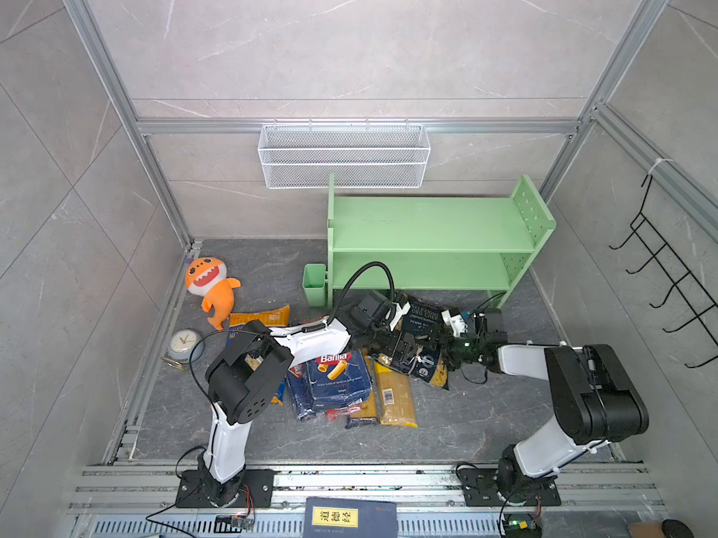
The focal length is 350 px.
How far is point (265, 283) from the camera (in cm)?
110.6
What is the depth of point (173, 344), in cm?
92.7
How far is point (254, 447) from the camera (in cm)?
80.9
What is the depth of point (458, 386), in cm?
89.8
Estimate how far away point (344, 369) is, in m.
0.836
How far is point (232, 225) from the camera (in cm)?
122.0
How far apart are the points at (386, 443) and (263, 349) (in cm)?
45.0
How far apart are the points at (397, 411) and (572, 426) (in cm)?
41.1
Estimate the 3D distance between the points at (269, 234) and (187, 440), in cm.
69.8
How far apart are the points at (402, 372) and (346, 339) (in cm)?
28.8
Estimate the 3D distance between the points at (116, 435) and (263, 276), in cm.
56.4
